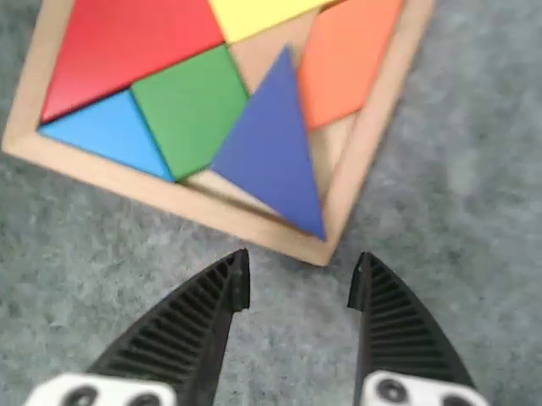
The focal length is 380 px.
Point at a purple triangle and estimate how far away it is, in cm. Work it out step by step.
Position in the image: (267, 153)
Edges: (213, 159), (308, 141)
Apparent size = sqrt((308 - 213)**2 + (159 - 141)**2) = 97 px
True size ~ 3.3 cm
Distance from the camera = focal length * true size / apparent size = 380 * 3.3 / 97 = 12.9 cm
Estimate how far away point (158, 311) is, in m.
0.095
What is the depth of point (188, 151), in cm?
13.7
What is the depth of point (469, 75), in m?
0.149
